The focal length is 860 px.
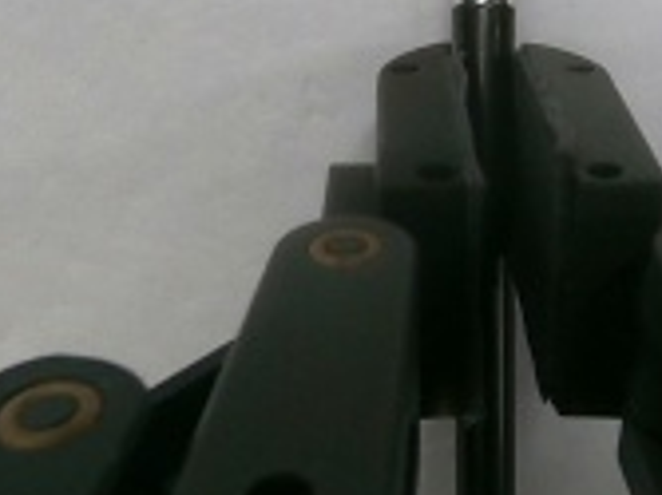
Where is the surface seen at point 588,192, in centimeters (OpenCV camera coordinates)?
(2.3, -0.5, 7.4)

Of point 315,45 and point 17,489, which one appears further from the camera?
point 315,45

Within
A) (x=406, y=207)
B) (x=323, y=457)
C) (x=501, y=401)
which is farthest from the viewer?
(x=501, y=401)

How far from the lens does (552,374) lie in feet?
0.271

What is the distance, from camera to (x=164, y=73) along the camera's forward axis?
0.108 meters

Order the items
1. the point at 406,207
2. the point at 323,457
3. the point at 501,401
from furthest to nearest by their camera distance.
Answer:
1. the point at 501,401
2. the point at 406,207
3. the point at 323,457

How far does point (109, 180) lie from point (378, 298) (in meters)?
0.053

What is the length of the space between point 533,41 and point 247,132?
3.7 cm

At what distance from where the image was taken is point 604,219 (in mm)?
75

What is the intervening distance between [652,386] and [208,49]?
0.215 feet

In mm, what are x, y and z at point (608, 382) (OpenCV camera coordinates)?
(27, 13, 82)

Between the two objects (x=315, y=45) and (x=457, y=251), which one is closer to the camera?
(x=457, y=251)

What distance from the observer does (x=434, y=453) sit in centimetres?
10.4

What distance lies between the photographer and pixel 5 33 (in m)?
0.109

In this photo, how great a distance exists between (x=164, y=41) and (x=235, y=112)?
0.040ft

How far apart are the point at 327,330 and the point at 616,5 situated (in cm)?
6.4

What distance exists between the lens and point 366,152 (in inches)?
4.26

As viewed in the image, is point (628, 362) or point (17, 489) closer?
point (17, 489)

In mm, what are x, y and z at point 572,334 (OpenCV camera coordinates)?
(23, 8, 80)

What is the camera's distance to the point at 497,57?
0.312 ft

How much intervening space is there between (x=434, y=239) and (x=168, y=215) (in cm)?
4.3

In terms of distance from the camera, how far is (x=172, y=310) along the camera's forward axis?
112 millimetres

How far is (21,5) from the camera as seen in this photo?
108 mm
